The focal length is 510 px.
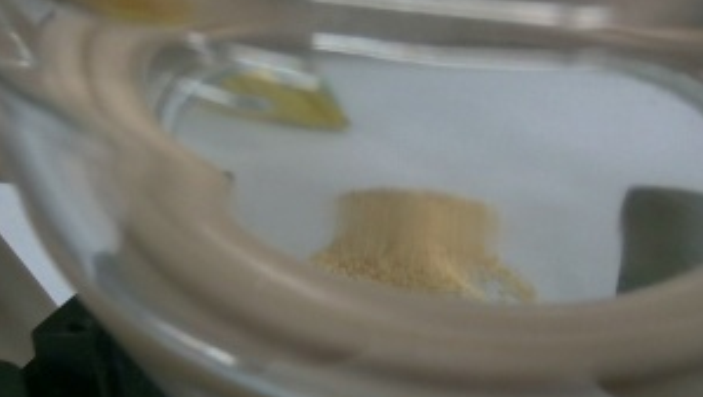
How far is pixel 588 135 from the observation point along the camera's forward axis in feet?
0.764

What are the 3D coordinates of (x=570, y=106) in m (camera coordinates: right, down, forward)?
(0.107, -0.045, 0.245)

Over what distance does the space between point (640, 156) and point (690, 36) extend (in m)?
0.097

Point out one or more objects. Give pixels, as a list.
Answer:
- little yellowish powder (417, 245)

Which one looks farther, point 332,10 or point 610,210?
point 332,10

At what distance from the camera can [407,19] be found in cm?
28.5

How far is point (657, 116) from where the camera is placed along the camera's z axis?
24.1 cm

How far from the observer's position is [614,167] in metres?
0.220

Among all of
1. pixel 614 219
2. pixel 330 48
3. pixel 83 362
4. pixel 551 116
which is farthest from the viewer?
pixel 330 48

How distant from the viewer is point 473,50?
0.274m

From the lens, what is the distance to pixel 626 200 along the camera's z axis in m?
0.208

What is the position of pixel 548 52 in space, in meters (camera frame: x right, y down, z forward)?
(0.106, -0.078, 0.273)

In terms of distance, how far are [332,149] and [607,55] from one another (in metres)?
0.161

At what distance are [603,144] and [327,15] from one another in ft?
0.526

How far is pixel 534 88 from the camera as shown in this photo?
0.833ft

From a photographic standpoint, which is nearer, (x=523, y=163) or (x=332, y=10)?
(x=523, y=163)

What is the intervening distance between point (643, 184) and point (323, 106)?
0.487 ft

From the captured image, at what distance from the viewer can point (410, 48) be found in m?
0.275
